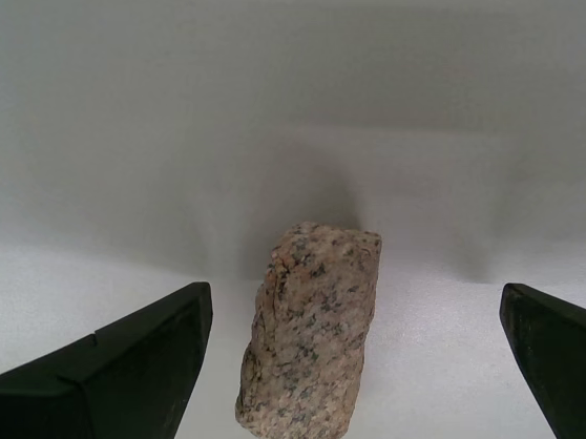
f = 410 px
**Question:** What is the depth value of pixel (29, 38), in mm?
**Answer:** I'd estimate 113 mm.

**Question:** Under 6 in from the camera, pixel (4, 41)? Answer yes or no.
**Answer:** Yes

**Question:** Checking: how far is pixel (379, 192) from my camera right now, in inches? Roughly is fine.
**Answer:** Close to 4 in.

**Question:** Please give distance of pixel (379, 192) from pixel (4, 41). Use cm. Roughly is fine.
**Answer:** It's about 11 cm.

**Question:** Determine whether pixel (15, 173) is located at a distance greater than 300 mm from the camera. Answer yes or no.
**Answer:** No

